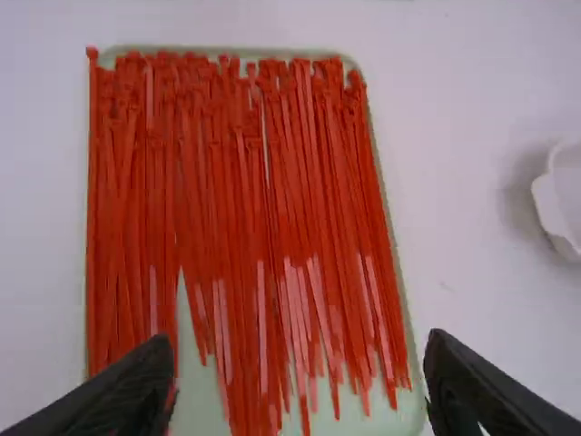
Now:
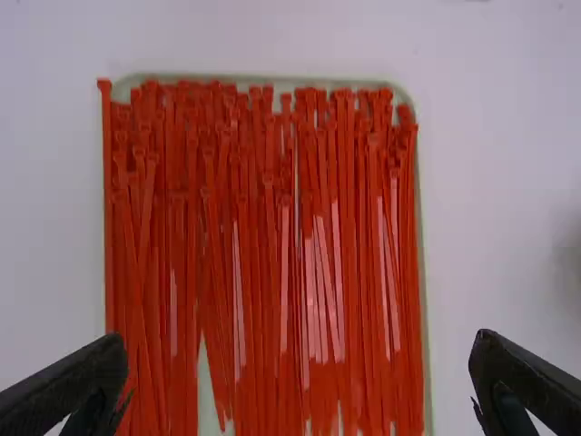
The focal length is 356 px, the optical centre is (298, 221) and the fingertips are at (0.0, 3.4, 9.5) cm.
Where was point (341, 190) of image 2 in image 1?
[304, 135]
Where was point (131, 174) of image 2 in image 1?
[114, 120]
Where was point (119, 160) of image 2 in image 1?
[104, 109]
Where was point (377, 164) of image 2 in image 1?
[333, 114]
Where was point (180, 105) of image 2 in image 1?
[158, 71]
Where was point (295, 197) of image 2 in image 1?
[263, 143]
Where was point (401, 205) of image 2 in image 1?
[359, 144]
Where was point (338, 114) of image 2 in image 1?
[296, 77]
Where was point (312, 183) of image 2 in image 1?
[278, 129]
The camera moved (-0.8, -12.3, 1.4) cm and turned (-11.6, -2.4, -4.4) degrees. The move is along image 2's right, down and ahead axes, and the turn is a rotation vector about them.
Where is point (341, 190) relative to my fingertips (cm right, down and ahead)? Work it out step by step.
In image 1: (304, 135)
Lens distortion: small
Without the rotation = (304, 135) rotated by (11.6, 2.4, 4.4) degrees = (330, 55)
Parallax in y = 55 - 190 = -135 px
Pixels from centre = 55 - 221 = -166 px
Depth = (focal length * move down - pixels from centre * move ahead) / parallax = (356 * (-12.3) - (-166) * 1.4) / (-135) = (-4378.8 - (-232.4)) / (-135) = -4146.4 / (-135) = 30.7 cm
Right of the camera = (x - centre x) * depth / focal length = (341 - 298) * 30.7 / 356 = 3.7 cm
Down from the camera = (y - centre y) * depth / focal length = (190 - 221) * 30.7 / 356 = -2.7 cm
Offset = (right, down, depth) - fingertips = (3.7, -2.7, 30.7) - (0.0, 3.4, 9.5) = (3.7, -6.1, 21.2) cm
Is that point where the fingertips would close? no
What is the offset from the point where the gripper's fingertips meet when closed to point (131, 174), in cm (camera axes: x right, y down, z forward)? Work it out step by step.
In image 1: (114, 120)
Lens distortion: small
Without the rotation = (114, 120) rotated by (11.6, 2.4, 4.4) degrees = (129, 25)
Parallax in y = 25 - 174 = -149 px
Pixels from centre = 25 - 221 = -196 px
Depth = (focal length * move down - pixels from centre * move ahead) / parallax = (356 * (-12.3) - (-196) * 1.4) / (-149) = (-4378.8 - (-274.4)) / (-149) = -4104.4 / (-149) = 27.5 cm
Right of the camera: about -13.1 cm
Down from the camera: about -3.6 cm
Offset = (right, down, depth) - fingertips = (-13.1, -3.6, 27.5) - (0.0, 3.4, 9.5) = (-13.1, -7.0, 18.0) cm
Is that point where the fingertips would close? no
